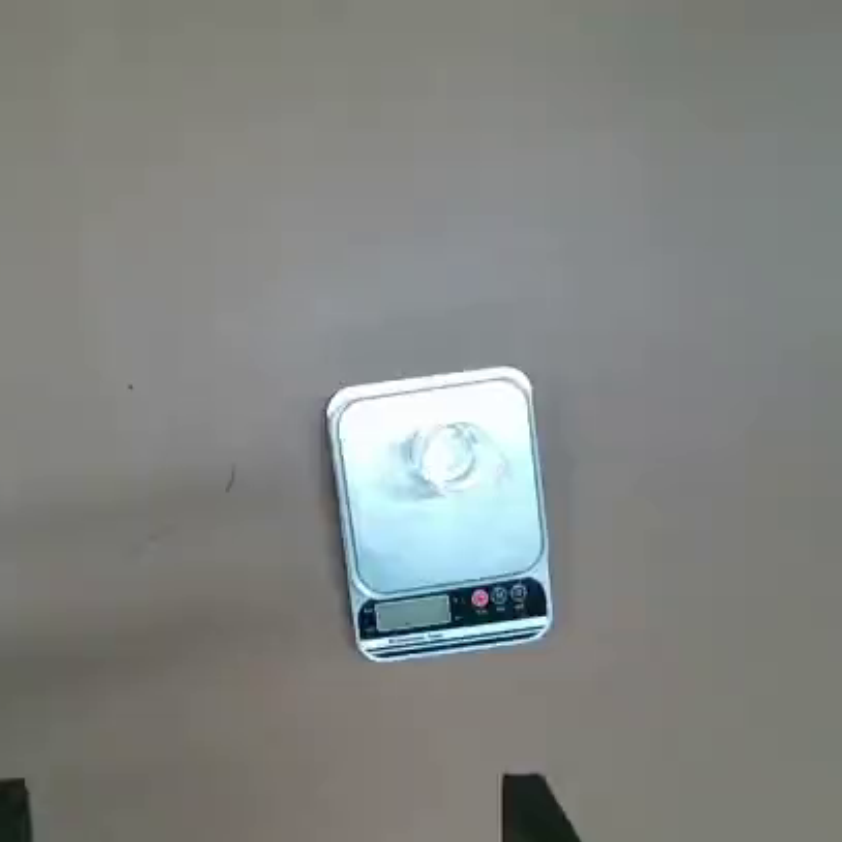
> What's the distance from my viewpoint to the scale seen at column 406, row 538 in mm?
~572 mm
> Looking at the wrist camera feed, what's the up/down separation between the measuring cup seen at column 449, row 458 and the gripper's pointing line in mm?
up by 37 mm
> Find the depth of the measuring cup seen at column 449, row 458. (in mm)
~560 mm
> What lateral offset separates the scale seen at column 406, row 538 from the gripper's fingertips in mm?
right by 71 mm
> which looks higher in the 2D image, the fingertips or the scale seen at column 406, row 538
the scale seen at column 406, row 538
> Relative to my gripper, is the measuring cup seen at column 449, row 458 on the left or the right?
right
